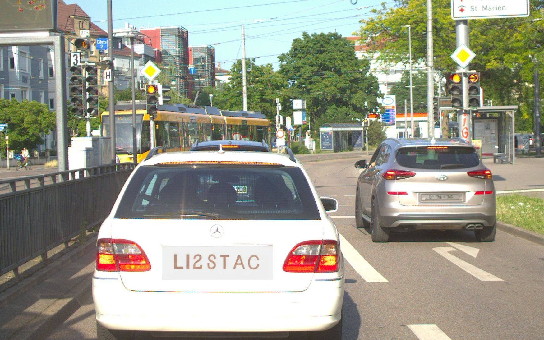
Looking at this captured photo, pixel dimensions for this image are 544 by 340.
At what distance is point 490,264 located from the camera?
13.8m

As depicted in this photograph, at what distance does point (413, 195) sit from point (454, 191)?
597mm

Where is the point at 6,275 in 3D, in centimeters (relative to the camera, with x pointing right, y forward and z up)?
(-241, 967, -95)

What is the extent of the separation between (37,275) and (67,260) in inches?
60.2

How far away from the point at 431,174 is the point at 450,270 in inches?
115

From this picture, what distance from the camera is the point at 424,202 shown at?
15.9 m

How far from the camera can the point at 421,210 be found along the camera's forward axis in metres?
15.8

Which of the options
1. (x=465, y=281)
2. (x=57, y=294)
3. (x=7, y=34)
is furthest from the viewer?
(x=7, y=34)

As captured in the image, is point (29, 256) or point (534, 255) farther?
point (534, 255)

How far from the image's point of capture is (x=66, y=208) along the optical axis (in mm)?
12764

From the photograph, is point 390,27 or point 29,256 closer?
point 29,256

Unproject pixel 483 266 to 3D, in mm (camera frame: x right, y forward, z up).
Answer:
(2677, 13480, -1217)

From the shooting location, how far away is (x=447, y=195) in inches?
630

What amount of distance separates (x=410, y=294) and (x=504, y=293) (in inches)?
38.4

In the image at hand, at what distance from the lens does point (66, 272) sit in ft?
38.1

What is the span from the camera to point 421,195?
51.9ft

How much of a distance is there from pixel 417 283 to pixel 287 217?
5.20 m

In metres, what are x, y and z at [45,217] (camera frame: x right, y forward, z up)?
(-2.46, 11.53, -0.51)

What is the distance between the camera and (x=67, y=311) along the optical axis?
29.8 ft

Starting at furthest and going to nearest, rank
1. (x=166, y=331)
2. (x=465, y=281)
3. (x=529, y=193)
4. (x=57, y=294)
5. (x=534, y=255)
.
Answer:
(x=529, y=193) > (x=534, y=255) > (x=465, y=281) > (x=57, y=294) > (x=166, y=331)

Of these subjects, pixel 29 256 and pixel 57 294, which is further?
pixel 29 256

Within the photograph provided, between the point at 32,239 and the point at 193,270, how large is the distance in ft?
14.7

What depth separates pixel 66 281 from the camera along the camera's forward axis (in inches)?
428
